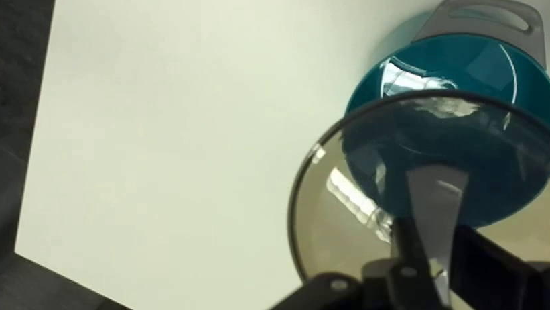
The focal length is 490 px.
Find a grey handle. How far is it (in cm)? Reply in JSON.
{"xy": [445, 23], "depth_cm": 22.5}
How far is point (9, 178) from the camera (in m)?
1.136
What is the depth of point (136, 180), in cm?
41.2
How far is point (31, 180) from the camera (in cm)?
43.2
